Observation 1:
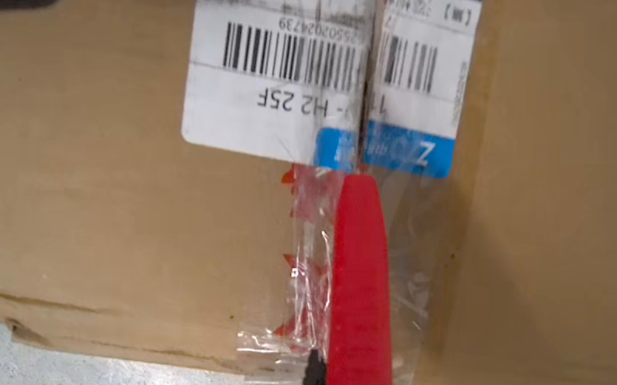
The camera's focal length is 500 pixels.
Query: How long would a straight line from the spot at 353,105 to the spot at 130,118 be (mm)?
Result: 61 mm
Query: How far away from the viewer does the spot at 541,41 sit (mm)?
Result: 146 mm
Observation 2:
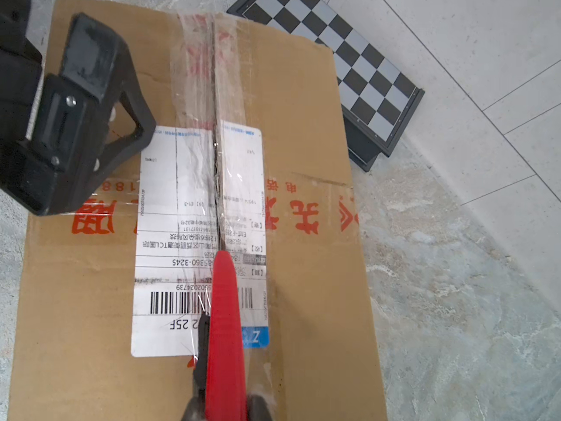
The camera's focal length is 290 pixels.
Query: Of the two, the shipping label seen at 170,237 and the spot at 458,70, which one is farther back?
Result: The spot at 458,70
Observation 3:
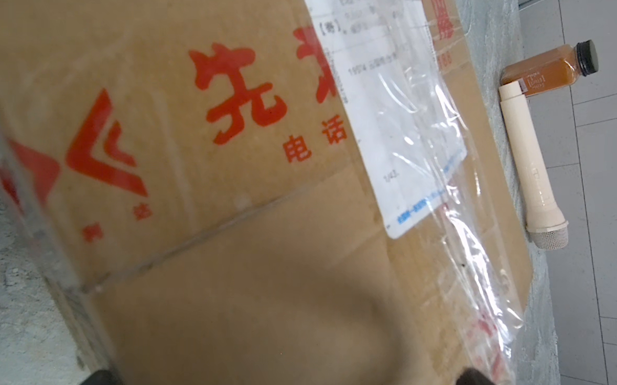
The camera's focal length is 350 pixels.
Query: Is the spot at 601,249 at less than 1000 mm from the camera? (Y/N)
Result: Y
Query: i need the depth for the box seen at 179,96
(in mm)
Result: 75 mm
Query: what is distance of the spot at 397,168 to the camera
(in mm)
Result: 119 mm
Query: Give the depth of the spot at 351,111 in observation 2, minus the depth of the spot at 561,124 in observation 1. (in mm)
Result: 247 mm
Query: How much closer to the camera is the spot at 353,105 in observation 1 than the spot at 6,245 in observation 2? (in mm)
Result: 68 mm
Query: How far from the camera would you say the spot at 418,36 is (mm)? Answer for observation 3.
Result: 142 mm
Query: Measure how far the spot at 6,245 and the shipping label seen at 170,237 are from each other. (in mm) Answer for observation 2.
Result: 193 mm
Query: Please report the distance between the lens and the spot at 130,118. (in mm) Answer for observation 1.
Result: 148 mm
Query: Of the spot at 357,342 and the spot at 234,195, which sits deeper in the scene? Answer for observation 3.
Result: The spot at 357,342
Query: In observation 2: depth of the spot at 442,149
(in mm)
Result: 483 mm
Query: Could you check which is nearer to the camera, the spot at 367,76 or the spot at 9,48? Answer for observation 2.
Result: The spot at 9,48
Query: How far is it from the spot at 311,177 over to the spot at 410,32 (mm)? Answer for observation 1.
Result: 46 mm
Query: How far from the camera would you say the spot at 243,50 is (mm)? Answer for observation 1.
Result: 148 mm
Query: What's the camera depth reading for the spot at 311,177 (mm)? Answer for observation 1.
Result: 146 mm
